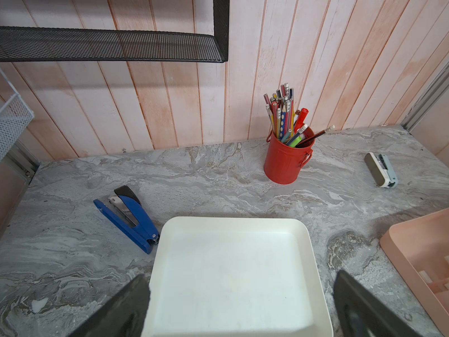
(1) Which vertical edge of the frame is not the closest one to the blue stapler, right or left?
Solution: Right
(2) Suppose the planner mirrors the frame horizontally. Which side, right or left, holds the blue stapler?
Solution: Right
